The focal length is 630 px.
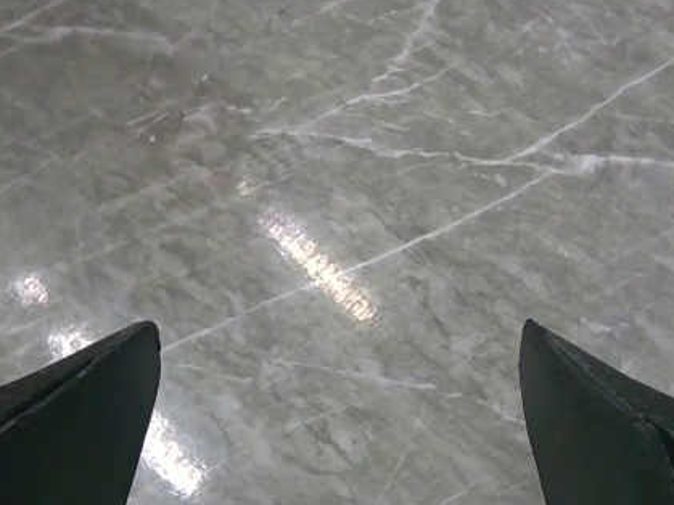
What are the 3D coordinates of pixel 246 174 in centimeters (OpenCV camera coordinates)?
(-5.8, -5.0, 41.3)

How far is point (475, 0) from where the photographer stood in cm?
43.4

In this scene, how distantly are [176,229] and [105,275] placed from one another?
0.053 metres

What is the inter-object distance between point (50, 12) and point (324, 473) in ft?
1.261

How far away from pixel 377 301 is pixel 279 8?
8.85 inches

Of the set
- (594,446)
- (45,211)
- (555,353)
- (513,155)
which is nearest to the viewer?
(594,446)

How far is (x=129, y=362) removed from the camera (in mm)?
132

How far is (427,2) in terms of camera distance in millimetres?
438

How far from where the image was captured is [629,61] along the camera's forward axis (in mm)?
406

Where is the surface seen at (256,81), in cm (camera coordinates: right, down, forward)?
(-5.5, -11.7, 43.4)

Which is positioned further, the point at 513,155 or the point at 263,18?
the point at 263,18

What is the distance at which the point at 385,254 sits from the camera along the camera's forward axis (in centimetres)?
38.4

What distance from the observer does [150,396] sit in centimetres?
14.5

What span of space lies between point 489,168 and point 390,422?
0.167m

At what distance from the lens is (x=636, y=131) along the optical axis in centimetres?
39.1

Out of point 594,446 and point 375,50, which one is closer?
point 594,446

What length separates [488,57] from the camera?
1.375 feet

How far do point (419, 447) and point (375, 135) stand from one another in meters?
0.195

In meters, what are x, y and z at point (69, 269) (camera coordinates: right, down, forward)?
(-0.169, 0.011, 0.406)

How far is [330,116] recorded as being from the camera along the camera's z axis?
41.9 centimetres

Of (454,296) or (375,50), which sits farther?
(375,50)

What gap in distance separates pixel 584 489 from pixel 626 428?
22 mm

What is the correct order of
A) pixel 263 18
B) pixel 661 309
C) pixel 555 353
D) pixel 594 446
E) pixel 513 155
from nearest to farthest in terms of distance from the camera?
pixel 594 446 → pixel 555 353 → pixel 661 309 → pixel 513 155 → pixel 263 18
